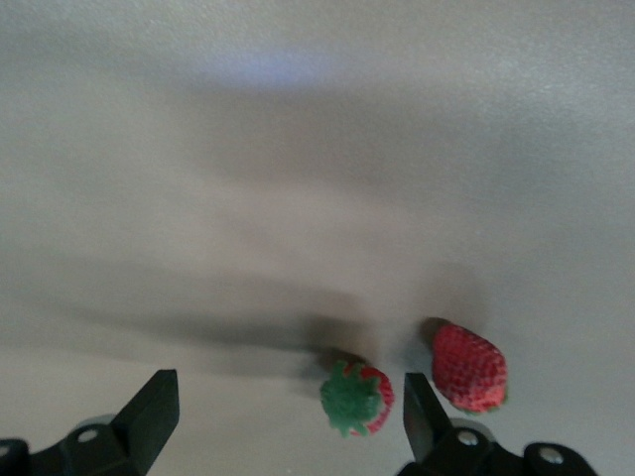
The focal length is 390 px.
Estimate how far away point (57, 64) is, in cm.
12.0
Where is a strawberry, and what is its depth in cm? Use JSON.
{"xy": [468, 364], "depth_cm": 15.2}
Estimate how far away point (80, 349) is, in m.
0.166
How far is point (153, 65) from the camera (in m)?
0.121
